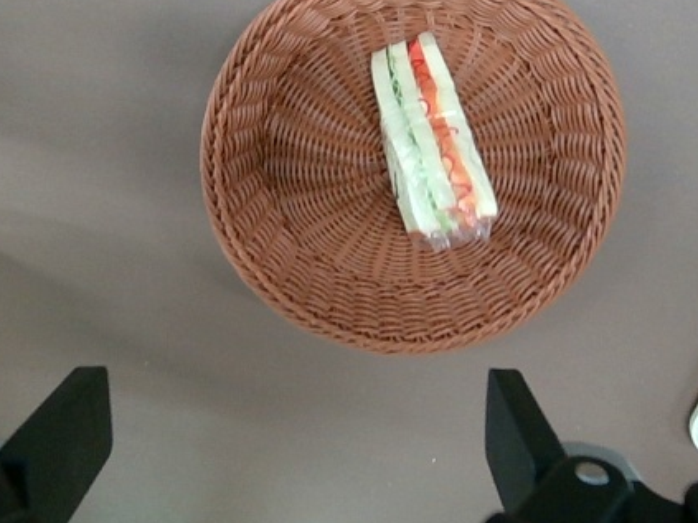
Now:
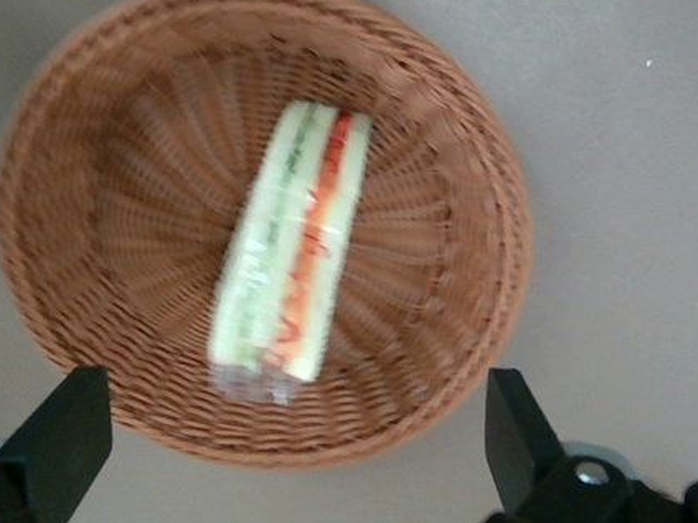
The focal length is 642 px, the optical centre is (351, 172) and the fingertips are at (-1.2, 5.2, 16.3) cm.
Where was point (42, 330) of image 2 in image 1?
[302, 315]
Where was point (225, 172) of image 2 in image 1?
[355, 133]
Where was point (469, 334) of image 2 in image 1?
[595, 138]
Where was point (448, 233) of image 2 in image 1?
[536, 80]
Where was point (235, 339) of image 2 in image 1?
[429, 213]
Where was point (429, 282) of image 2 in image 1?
[546, 125]
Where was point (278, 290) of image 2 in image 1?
[438, 168]
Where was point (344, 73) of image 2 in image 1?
[394, 14]
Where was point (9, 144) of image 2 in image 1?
[211, 195]
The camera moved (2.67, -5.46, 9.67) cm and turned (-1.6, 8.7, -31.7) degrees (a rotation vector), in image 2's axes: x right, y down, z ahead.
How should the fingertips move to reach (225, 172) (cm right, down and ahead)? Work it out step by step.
Match in image 1: (355, 133)
Lens distortion: small
Corrected for the turn = (355, 133) rotated by (1.6, -8.7, 31.7) degrees = (287, 97)
Parallax in y = 97 - 172 = -75 px
Pixels from centre = 97 - 172 = -75 px
Depth = (focal length · move down - pixels from centre · move ahead) / parallax = (642 · (-5.46) - (-75) · 9.67) / (-75) = (-3505.32 - (-725.25)) / (-75) = -2780.07 / (-75) = 37.1 cm
Right of the camera = (x - centre x) · depth / focal length = (225 - 351) · 37.1 / 642 = -7.3 cm
Down from the camera = (y - centre y) · depth / focal length = (172 - 172) · 37.1 / 642 = 0.0 cm
Offset = (right, down, depth) - fingertips = (-7.3, 0.0, 37.1) - (-1.2, 5.2, 16.3) = (-6.1, -5.2, 20.8) cm
Between the fingers? no
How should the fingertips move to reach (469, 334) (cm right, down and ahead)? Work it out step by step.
Match in image 1: (595, 138)
Lens distortion: small
Corrected for the turn = (595, 138) rotated by (1.6, -8.7, 31.7) degrees = (480, 225)
Parallax in y = 225 - 334 = -109 px
Pixels from centre = 225 - 172 = 53 px
Depth = (focal length · move down - pixels from centre · move ahead) / parallax = (642 · (-5.46) - 53 · 9.67) / (-109) = (-3505.32 - 512.51) / (-109) = -4017.83 / (-109) = 36.9 cm
Right of the camera = (x - centre x) · depth / focal length = (469 - 351) · 36.9 / 642 = 6.8 cm
Down from the camera = (y - centre y) · depth / focal length = (334 - 172) · 36.9 / 642 = 9.3 cm
Offset = (right, down, depth) - fingertips = (6.8, 9.3, 36.9) - (-1.2, 5.2, 16.3) = (8.0, 4.1, 20.6) cm
Between the fingers? no
